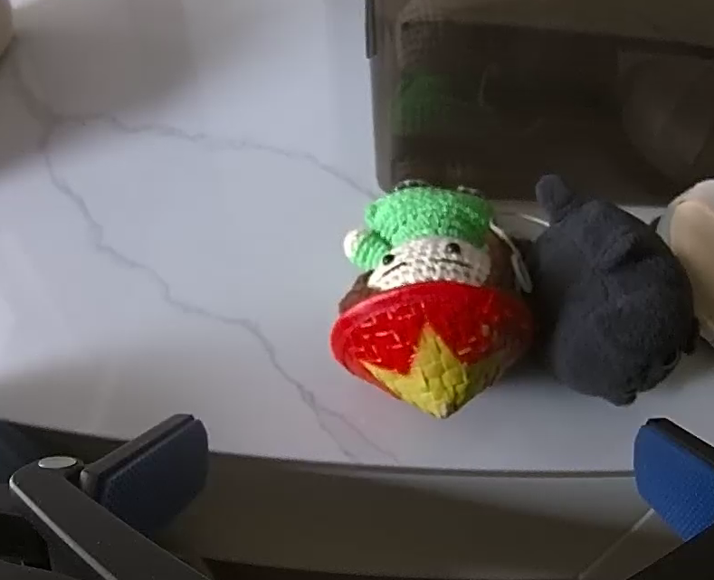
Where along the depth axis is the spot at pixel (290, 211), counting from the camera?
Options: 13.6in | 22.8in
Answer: 13.6in
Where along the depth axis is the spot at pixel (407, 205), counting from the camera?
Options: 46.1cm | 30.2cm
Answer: 30.2cm
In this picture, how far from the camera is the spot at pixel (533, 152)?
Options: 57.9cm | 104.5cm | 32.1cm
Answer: 32.1cm
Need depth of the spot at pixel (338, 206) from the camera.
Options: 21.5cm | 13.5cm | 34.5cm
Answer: 34.5cm
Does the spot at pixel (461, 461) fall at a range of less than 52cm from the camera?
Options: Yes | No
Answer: Yes
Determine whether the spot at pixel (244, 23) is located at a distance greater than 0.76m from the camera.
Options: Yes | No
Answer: No
